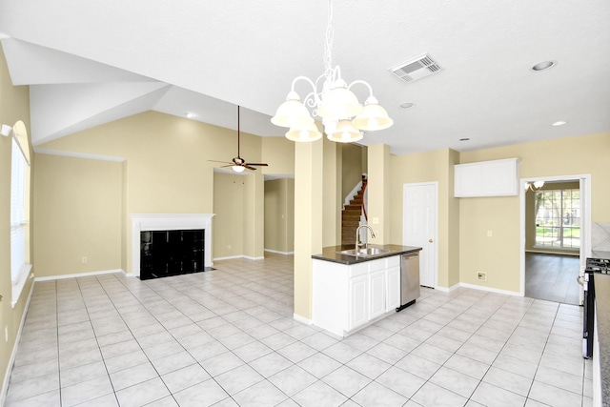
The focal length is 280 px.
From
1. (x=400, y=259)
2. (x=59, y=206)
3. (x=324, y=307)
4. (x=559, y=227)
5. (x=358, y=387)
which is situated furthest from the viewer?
(x=559, y=227)

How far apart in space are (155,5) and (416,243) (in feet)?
17.7

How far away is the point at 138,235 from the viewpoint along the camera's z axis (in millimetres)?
6059

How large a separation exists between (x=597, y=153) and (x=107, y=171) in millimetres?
8986

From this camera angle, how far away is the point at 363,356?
9.23 ft

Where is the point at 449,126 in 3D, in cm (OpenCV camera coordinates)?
(204, -109, 399)

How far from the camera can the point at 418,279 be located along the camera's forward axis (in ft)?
14.5

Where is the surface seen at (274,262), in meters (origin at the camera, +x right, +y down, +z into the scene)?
(-0.86, 1.64, 7.83)

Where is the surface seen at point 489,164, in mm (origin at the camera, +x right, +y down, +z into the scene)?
(3223, -683, 4938)

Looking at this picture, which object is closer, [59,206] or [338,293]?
[338,293]

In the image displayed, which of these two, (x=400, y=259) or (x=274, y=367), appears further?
(x=400, y=259)

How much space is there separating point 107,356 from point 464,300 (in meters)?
4.89

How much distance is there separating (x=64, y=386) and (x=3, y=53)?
2.67 meters

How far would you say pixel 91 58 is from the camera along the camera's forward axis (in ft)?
7.48

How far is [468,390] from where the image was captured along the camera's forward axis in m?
2.29

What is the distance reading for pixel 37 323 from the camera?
11.5ft

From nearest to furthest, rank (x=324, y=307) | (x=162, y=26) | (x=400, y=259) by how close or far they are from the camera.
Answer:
(x=162, y=26) → (x=324, y=307) → (x=400, y=259)

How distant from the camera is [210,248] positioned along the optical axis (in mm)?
7191

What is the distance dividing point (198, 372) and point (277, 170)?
6254 millimetres

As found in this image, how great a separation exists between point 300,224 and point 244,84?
1.81 m

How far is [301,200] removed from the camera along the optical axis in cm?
372

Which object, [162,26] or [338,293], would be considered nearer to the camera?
[162,26]

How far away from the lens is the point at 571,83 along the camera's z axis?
268 cm
